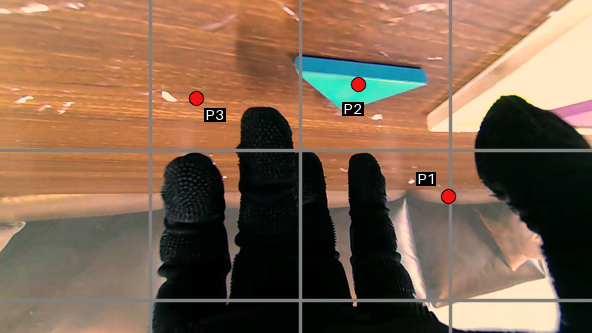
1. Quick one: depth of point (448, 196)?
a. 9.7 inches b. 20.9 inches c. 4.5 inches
b
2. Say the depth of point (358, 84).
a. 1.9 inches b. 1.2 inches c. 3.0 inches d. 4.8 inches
d
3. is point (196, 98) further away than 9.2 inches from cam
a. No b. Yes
a
